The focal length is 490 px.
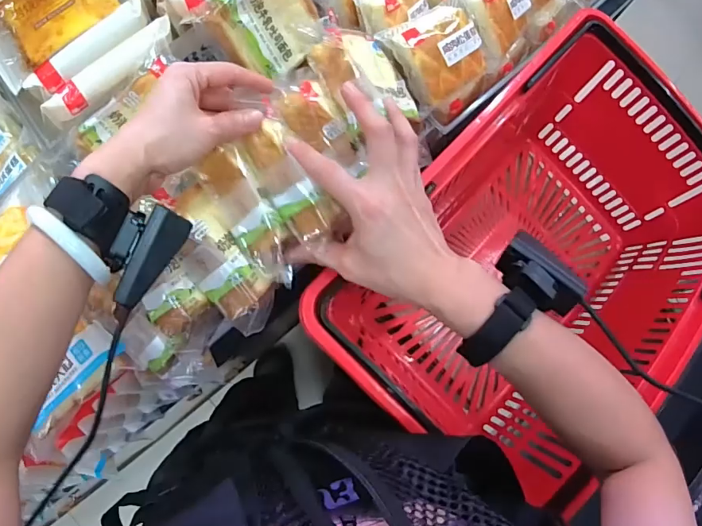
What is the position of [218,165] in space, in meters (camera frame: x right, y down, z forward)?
(-0.099, -0.073, 0.352)

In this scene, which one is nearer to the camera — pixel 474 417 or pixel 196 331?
pixel 196 331

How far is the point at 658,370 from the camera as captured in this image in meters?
0.413

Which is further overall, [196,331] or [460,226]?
[460,226]

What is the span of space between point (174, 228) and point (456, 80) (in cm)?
31.7

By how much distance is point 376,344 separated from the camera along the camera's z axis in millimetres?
586

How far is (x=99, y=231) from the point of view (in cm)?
26.2

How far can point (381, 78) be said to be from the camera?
0.403 meters

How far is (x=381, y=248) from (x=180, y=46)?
26.4 centimetres

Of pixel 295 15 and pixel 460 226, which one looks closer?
pixel 295 15

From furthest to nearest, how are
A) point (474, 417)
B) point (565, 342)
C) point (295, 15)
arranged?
1. point (474, 417)
2. point (295, 15)
3. point (565, 342)

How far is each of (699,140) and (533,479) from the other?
41.2 cm

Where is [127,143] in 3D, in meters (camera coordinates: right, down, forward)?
(-0.133, -0.072, 0.266)

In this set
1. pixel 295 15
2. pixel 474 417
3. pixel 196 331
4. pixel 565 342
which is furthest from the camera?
pixel 474 417

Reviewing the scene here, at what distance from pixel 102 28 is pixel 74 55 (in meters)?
0.034

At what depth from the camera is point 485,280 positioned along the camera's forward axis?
332mm

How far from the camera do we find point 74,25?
0.335 metres

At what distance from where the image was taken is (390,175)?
0.336 metres

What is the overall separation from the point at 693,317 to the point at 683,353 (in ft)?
0.143

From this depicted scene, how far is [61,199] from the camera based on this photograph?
0.249m

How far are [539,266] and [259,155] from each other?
22.0cm

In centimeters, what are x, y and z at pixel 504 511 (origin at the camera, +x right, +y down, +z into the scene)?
(12.4, 19.2, 33.3)

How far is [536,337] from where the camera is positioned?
31.0 cm
